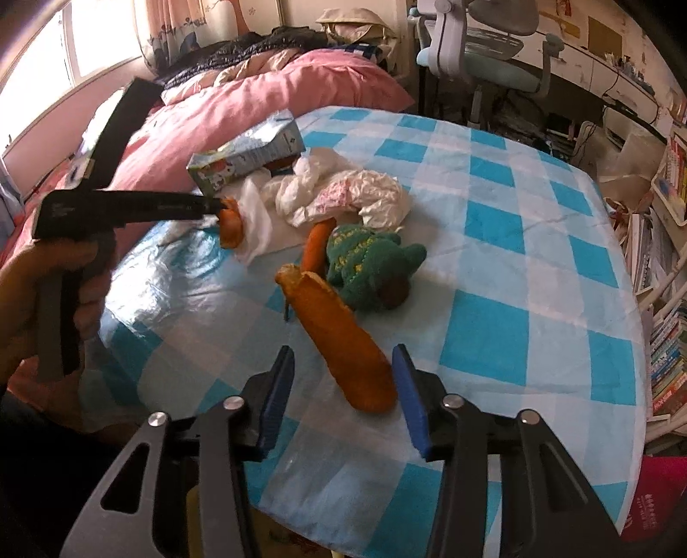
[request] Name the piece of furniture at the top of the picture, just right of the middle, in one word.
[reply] Chair
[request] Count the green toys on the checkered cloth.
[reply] One green toy
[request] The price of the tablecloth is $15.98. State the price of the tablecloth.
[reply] $15.98
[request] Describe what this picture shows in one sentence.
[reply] A dark gripper reaches toward an orange object on a blue and white checkered tablecloth, with a green toy, crumpled paper and a carton nearby, while a hand holds a black tool at the left.
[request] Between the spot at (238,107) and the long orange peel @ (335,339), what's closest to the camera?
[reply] It looks like the long orange peel @ (335,339) is nearer.
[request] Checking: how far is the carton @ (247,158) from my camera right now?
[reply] Its depth is about 23.1 cm.
